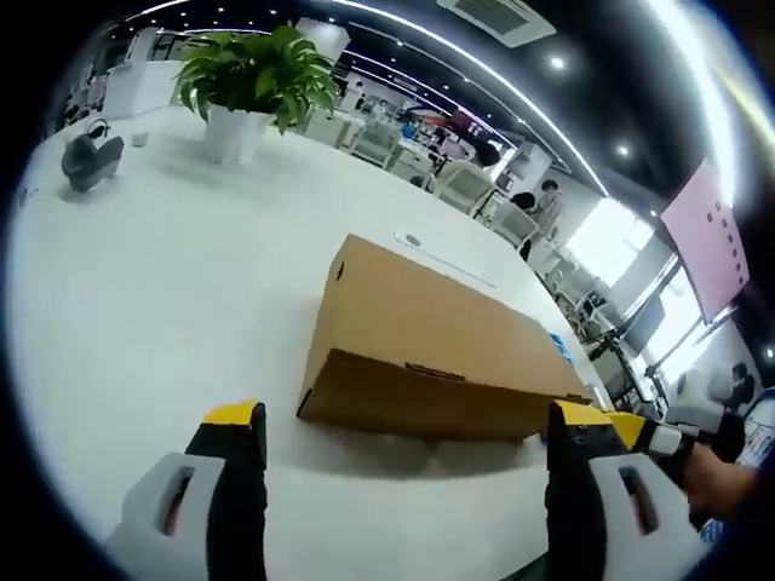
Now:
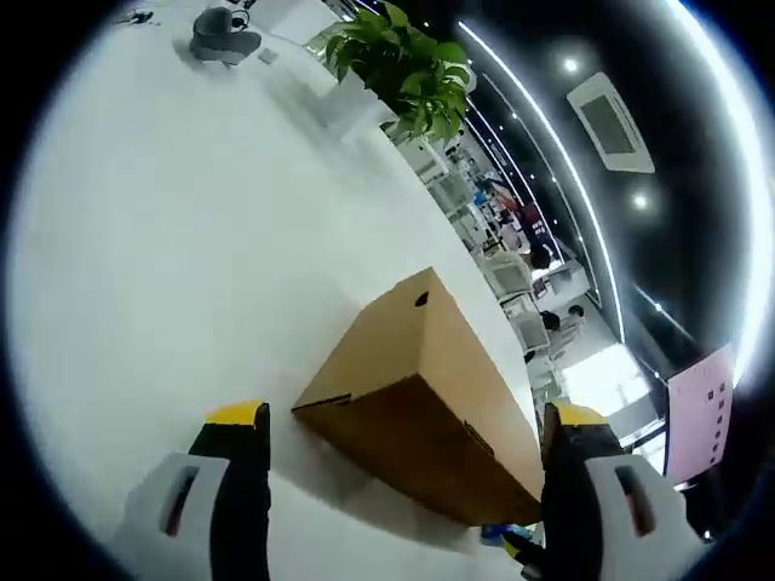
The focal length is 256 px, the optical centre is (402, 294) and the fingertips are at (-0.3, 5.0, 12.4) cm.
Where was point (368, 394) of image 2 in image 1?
[322, 374]
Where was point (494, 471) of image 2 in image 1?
[484, 391]
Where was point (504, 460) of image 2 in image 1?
[489, 375]
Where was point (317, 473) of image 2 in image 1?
[338, 454]
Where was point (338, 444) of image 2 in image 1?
[344, 423]
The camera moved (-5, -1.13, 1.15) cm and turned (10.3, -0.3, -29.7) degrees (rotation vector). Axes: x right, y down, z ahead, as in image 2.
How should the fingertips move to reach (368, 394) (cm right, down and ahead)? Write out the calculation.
In image 1: (322, 374)
Lens distortion: small
With the camera's turn undone = (322, 374) rotated by (-10.3, 0.3, 29.7) degrees = (276, 371)
Disparity in x = 276 − 368 = -92 px
Pixels from centre = 276 − 402 = -126 px
Depth = (focal length × move right − pixels from centre × move ahead) ÷ disparity = (256 × (-5) − (-126) × 1.15) ÷ (-92) = (-1280 − (-144.9)) ÷ (-92) = -1135.1 ÷ (-92) = 12.3 cm
Right of the camera ≈ -1.7 cm
Down from the camera ≈ 5.1 cm
Offset = (right, down, depth) − fingertips = (-1.7, 5.1, 12.3) − (-0.3, 5.0, 12.4) = (-1.4, 0.1, -0.1) cm
If I closed now, would that point be between the fingertips? yes
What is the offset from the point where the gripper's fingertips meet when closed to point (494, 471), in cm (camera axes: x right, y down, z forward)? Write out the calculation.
In image 1: (484, 391)
Lens distortion: too large to triangulate
Depth by eye ≈ 13.4 cm
Right of the camera ≈ 6.2 cm
Down from the camera ≈ 11.9 cm
Offset = (right, down, depth) − fingertips = (6.2, 11.9, 13.4) − (-0.3, 5.0, 12.4) = (6.5, 6.9, 1.0) cm
If I closed now, would that point be between the fingertips? no
